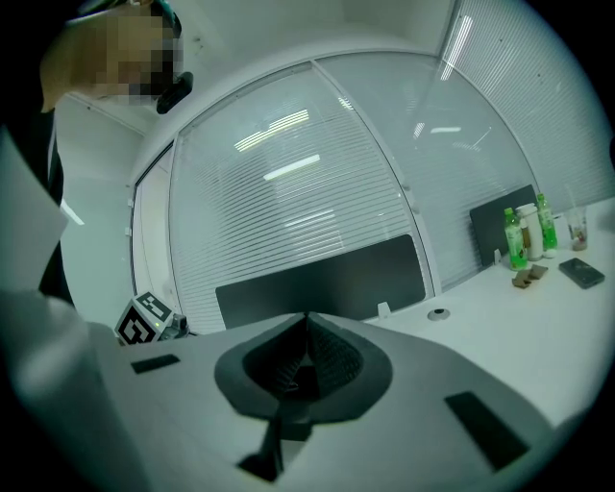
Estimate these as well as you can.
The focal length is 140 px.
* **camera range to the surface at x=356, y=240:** 20 inches
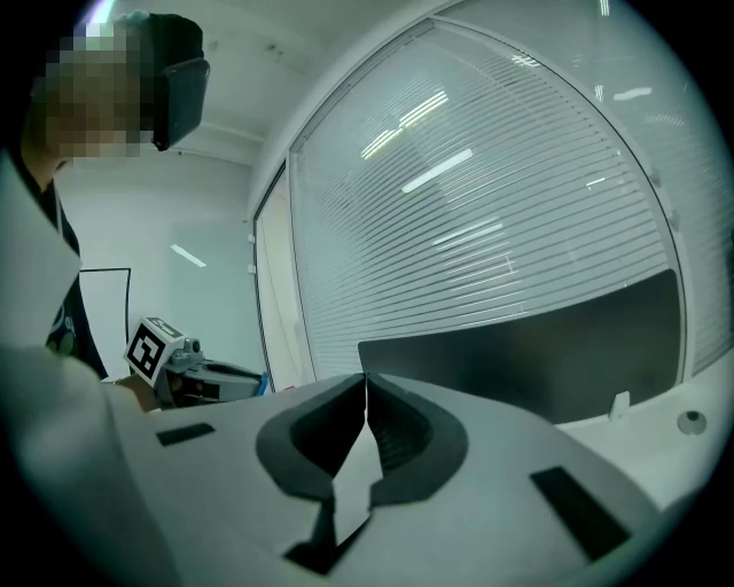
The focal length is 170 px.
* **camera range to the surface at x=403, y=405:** 3 inches
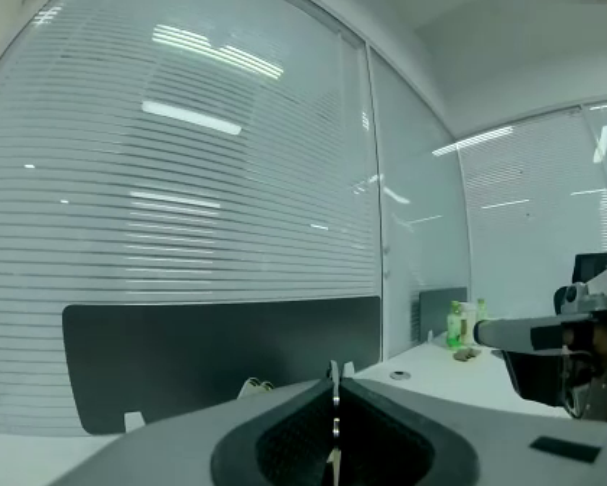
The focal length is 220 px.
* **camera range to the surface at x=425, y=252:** 39 inches
